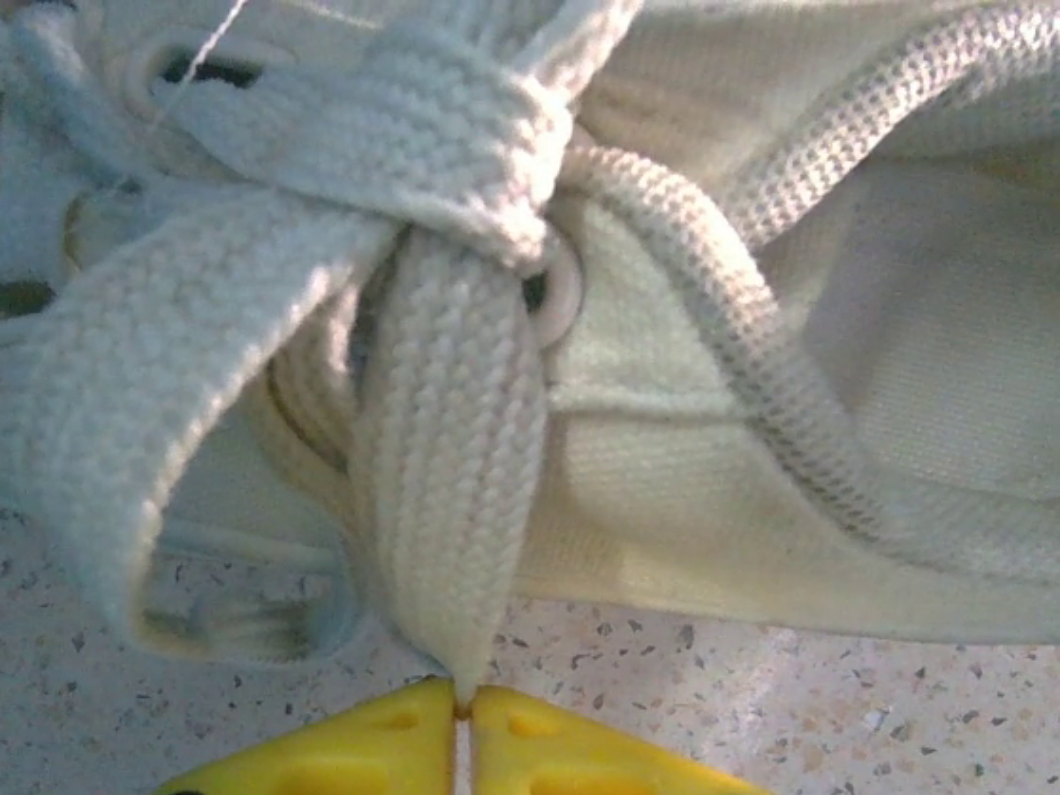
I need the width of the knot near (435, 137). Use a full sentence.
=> The breadth of the knot near (435, 137) is about 13 mm.
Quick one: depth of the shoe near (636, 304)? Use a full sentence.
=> The range from the camera to the shoe near (636, 304) is 55 mm.
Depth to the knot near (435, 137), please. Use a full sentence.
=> In camera coordinates, the knot near (435, 137) has a depth of 52 mm.
